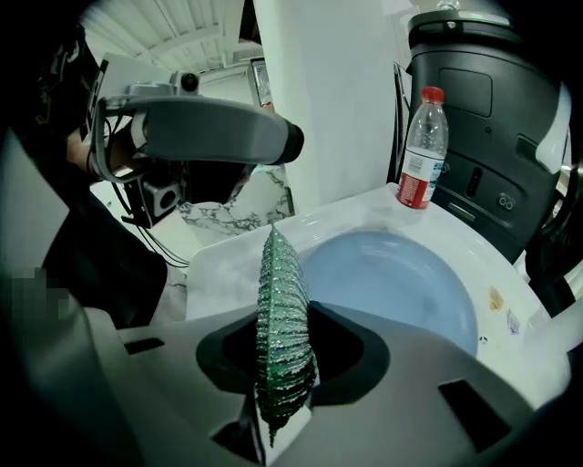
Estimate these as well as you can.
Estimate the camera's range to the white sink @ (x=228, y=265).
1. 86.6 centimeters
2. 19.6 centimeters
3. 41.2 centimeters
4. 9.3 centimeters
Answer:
2.
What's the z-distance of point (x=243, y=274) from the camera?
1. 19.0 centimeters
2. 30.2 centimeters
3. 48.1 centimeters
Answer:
1.
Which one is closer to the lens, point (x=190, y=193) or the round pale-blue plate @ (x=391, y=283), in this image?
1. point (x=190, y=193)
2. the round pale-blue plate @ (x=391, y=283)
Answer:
1.
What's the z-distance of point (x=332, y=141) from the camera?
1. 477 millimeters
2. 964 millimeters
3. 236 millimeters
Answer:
3.
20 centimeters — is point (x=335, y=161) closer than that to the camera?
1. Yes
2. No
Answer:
2.
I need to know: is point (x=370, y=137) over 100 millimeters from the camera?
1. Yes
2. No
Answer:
1.
